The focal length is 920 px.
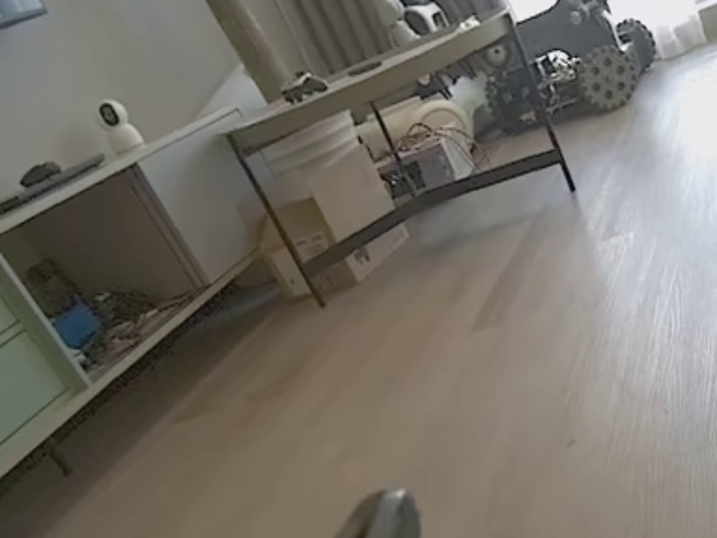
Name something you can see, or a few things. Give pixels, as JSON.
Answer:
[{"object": "dark-framed table", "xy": [385, 84]}]

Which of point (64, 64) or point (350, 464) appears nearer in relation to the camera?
point (350, 464)

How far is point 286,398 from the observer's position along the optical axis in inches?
79.68

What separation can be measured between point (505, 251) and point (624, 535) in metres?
1.350

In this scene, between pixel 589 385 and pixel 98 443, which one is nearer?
pixel 589 385

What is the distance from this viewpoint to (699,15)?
379.9 centimetres

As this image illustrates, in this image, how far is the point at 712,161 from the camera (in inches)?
85.22

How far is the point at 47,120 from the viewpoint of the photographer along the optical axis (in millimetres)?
2862

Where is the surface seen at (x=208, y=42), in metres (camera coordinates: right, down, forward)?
(-0.508, -0.802, 3.684)

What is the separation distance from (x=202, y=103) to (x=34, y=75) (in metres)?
0.754

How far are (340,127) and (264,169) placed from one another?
31.2 cm

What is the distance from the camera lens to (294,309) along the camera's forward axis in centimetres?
271.0

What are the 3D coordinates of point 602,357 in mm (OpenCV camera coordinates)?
(381, 140, 1438)

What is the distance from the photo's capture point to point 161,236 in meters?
2.498

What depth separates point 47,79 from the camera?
2920 millimetres

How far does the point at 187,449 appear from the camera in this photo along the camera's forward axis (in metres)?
2.021

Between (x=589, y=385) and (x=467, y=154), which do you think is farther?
(x=467, y=154)

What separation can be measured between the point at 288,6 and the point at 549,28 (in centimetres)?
123.6
